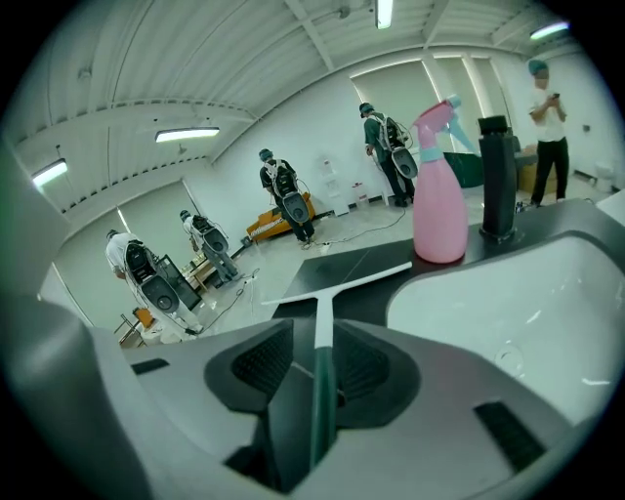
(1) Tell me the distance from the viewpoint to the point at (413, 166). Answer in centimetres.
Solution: about 156.9 centimetres
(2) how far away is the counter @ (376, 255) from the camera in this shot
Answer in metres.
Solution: about 0.237 metres
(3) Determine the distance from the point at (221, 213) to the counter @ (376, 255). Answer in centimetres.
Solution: about 415.7 centimetres
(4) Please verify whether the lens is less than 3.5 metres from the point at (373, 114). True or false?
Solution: true
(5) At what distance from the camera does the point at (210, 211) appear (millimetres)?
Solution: about 3203 millimetres
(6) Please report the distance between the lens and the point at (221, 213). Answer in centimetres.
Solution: about 343.7 centimetres
